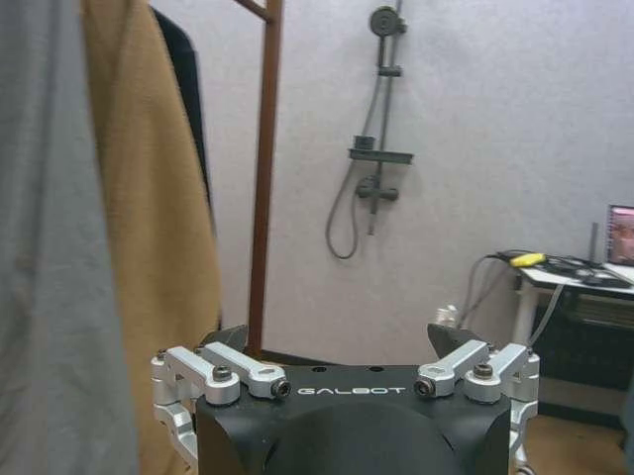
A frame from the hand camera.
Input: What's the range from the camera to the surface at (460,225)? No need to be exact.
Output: 5 ft
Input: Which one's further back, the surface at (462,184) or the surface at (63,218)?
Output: The surface at (462,184)
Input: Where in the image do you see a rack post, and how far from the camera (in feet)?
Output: (265,178), 3 ft
